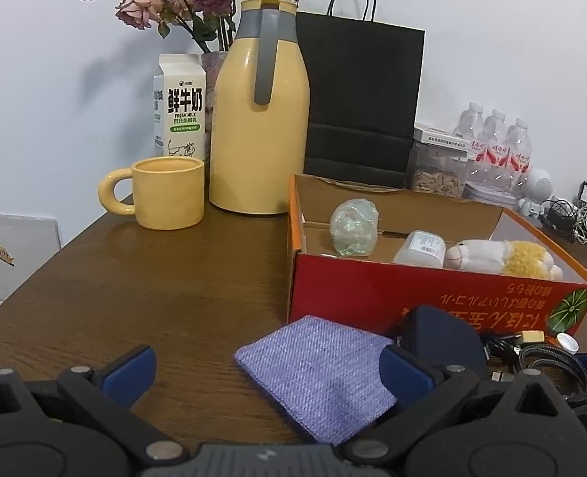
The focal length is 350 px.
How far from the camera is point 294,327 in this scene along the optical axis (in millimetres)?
243

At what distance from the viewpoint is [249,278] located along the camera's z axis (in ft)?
1.106

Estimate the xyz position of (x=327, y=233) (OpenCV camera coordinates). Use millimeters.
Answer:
(44, -7, 457)

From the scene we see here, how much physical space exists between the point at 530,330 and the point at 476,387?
0.265m

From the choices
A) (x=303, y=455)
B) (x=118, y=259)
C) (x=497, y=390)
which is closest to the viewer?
(x=303, y=455)

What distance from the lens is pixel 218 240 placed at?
1.339 feet

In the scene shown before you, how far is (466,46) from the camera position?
0.596 meters

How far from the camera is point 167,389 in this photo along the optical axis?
0.200 metres

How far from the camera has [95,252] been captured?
35.2 cm

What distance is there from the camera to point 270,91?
1.331ft

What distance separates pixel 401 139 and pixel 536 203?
399mm

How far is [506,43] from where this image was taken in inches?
22.82

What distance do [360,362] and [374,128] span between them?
0.461m

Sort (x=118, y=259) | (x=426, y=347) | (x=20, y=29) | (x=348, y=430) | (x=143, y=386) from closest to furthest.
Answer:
(x=143, y=386)
(x=348, y=430)
(x=426, y=347)
(x=118, y=259)
(x=20, y=29)

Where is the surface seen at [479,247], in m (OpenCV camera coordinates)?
(0.184, 0.007, 0.312)

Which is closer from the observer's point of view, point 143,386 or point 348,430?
point 143,386

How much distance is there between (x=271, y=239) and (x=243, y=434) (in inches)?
10.62

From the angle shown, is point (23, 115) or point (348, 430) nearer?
point (348, 430)

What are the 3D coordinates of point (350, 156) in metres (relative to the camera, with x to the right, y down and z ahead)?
(0.100, -0.143, 0.595)

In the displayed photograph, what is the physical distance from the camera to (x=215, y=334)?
25.7cm

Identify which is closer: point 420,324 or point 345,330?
point 420,324

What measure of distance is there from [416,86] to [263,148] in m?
0.298

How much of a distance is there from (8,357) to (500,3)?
98.1 centimetres
